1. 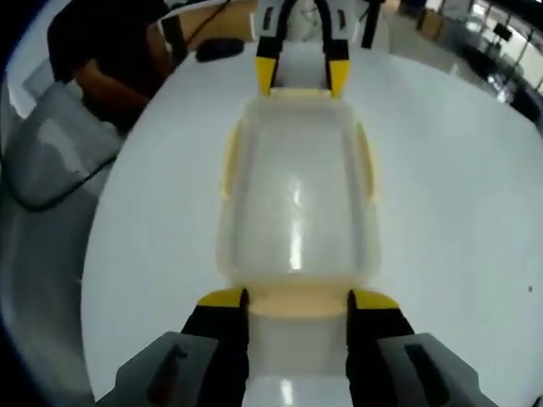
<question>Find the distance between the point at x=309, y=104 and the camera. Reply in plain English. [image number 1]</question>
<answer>Depth: 18.9 cm.</answer>
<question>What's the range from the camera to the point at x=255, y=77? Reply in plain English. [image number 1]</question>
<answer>The camera is 26.8 cm from the point at x=255, y=77.</answer>
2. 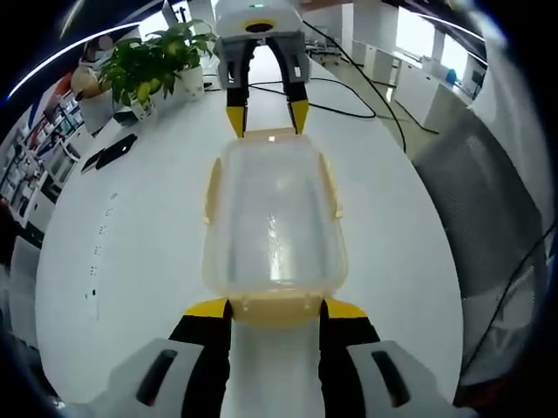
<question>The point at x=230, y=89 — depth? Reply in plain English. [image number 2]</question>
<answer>Around 16.2 cm.</answer>
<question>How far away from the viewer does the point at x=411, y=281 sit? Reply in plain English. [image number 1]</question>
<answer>I'd say 13.3 cm.</answer>
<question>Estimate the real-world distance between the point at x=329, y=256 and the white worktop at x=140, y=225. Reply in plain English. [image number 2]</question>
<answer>That's roughly 27.8 cm.</answer>
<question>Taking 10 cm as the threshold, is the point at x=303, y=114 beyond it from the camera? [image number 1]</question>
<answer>Yes.</answer>
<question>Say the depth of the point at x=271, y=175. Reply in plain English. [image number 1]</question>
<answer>Depth: 16.2 cm.</answer>
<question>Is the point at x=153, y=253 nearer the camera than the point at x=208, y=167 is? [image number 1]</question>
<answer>Yes.</answer>
